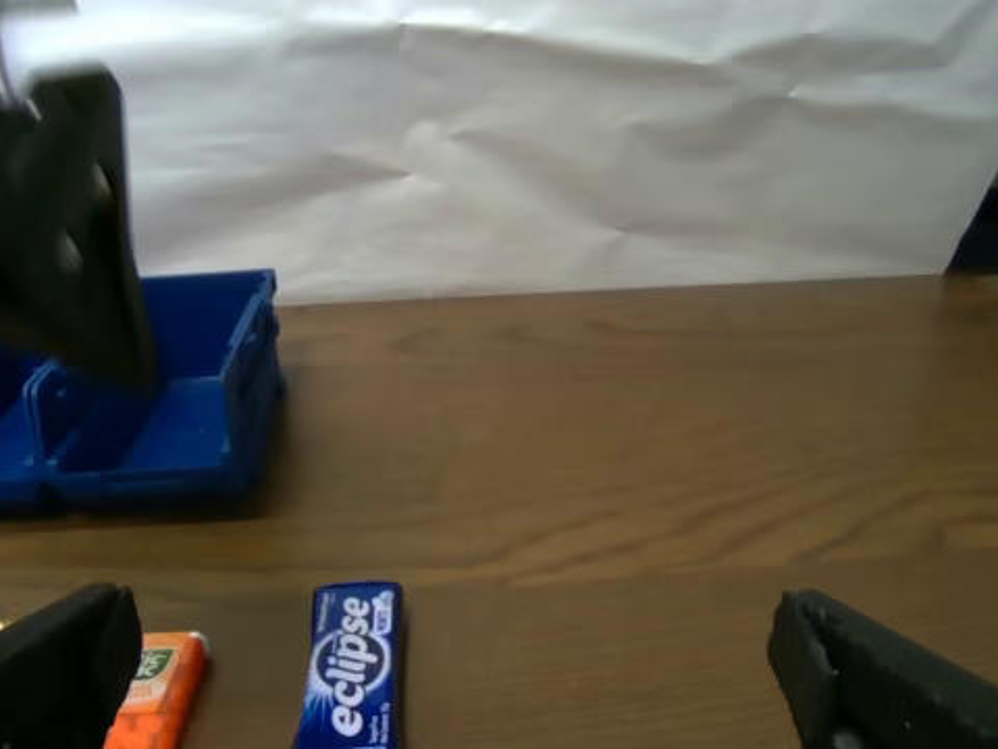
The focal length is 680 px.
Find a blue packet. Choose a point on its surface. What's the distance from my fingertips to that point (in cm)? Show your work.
Where the fingertips would meet: pixel (464, 590), depth ≈ 9.9 cm
Blue packet: pixel (356, 656), depth ≈ 26.5 cm
Forward = object depth - fingertip depth = 26.5 - 9.9 = 16.6 cm
Right of the fingertips ≈ -4.2 cm
Down from the fingertips ≈ 7.7 cm
Distance = √(forward² + right² + down²) = √(16.6² + (-4.2)² + 7.7²) = 18.8 cm
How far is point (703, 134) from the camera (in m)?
0.57
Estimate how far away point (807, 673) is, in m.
0.09
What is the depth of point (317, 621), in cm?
28.0
